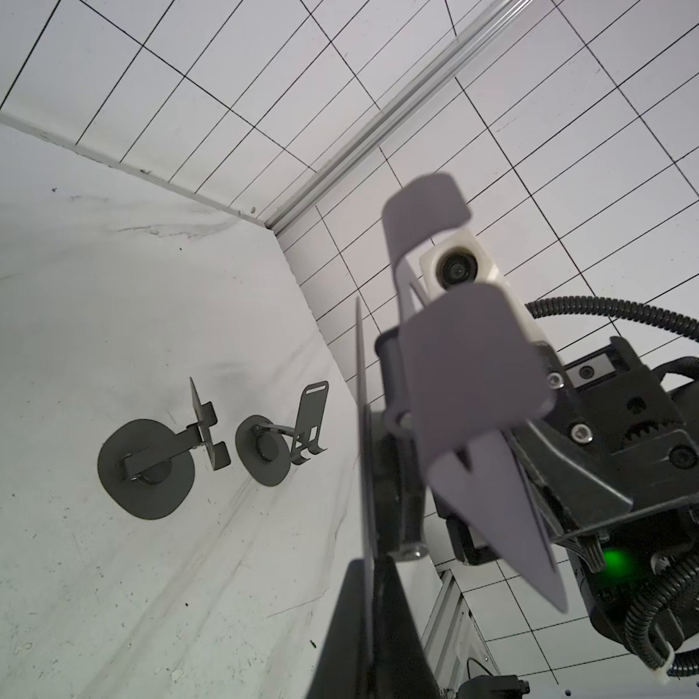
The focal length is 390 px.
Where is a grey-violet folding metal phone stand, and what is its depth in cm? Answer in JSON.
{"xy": [147, 469], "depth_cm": 34.0}
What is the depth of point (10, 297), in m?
0.326
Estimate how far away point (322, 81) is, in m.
0.603
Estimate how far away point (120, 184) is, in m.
0.500
